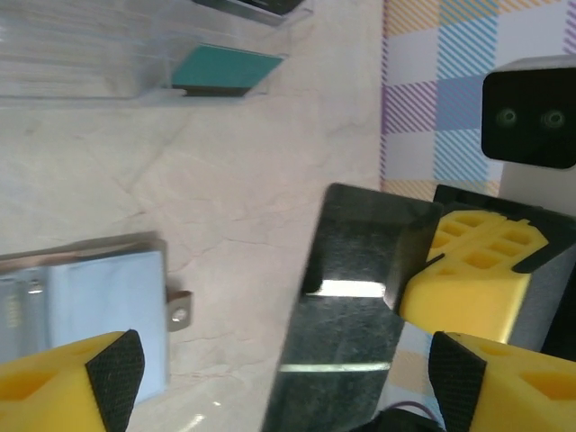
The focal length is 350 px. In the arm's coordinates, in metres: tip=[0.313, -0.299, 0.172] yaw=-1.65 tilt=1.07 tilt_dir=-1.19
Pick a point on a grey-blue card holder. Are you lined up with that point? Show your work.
Grey-blue card holder: pixel (94, 301)
Going straight down, the gripper lands at: (29, 283)
Error right in the image ≈ 0.030 m
Error up in the image ≈ -0.017 m
Image right, in the arm's axes = (cos(yaw), sin(yaw)) = (cos(-1.65), sin(-1.65)) = (-0.079, -0.997)
Image up, in the arm's axes = (-sin(yaw), cos(yaw)) = (0.997, -0.079)
Move = error right * image right + error up * image up = 0.030 * (-0.079, -0.997) + (-0.017) * (0.997, -0.079) = (-0.019, -0.029) m
Target = tip + move = (0.313, -0.299) + (-0.019, -0.029) = (0.294, -0.328) m
Length of the move = sqrt((-0.019)^2 + (-0.029)^2) = 0.035 m
Lined up (within 0.02 m)? 0.035 >= 0.02, so no
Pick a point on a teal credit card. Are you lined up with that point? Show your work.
Teal credit card: pixel (225, 70)
Going straight down, the gripper lands at: (29, 283)
Error right in the image ≈ 0.104 m
Error up in the image ≈ 0.123 m
Image right, in the arm's axes = (cos(yaw), sin(yaw)) = (cos(-1.65), sin(-1.65)) = (-0.079, -0.997)
Image up, in the arm's axes = (-sin(yaw), cos(yaw)) = (0.997, -0.079)
Move = error right * image right + error up * image up = 0.104 * (-0.079, -0.997) + 0.123 * (0.997, -0.079) = (0.114, -0.113) m
Target = tip + move = (0.313, -0.299) + (0.114, -0.113) = (0.427, -0.412) m
Length of the move = sqrt(0.114^2 + (-0.113)^2) = 0.161 m
Lined up (within 0.02 m)? 0.161 >= 0.02, so no
